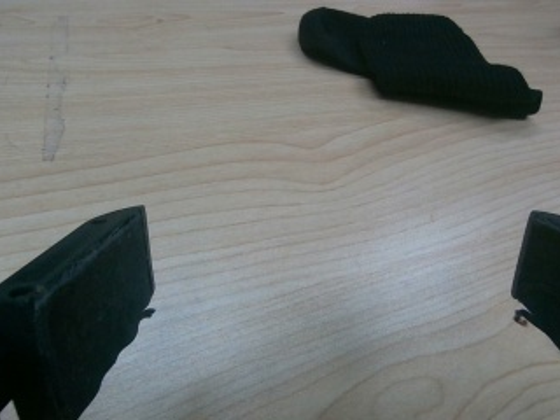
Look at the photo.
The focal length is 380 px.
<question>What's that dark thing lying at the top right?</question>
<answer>A folded dark fabric item, likely a sock</answer>
<question>Between pixel 555,322 and the sock at 426,60, how much farther out is the latter? Answer in cm.</question>
<answer>14.6</answer>
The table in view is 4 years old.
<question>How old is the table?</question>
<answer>4 years old</answer>
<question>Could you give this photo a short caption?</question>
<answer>Dark fabric item on a wooden table</answer>
<question>Is the camera closer to pixel 506,357 than to pixel 489,189?</question>
<answer>Yes.</answer>
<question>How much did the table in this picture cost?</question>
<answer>I can't tell the table's price from a photo.</answer>
